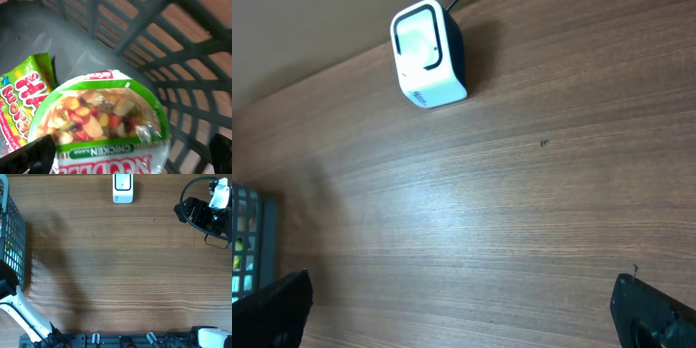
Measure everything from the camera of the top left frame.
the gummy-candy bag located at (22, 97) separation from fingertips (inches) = 5.1
